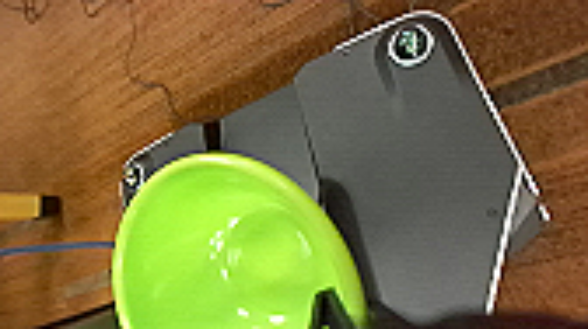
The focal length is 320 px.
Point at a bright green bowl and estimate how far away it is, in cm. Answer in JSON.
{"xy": [257, 246], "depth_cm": 16.3}
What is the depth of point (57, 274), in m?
1.077
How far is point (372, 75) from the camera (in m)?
0.449
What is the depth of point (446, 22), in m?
0.417
